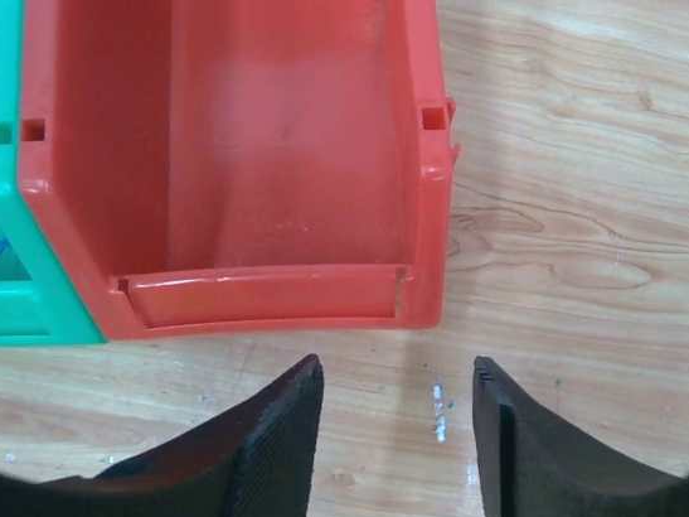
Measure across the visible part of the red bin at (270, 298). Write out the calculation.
Real size ~ 12.0 cm
Edges: (19, 169), (451, 169)
Apparent size = 451 - 19 = 432 px
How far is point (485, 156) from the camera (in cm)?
23.8
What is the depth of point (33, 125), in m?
0.15
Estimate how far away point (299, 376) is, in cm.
12.3
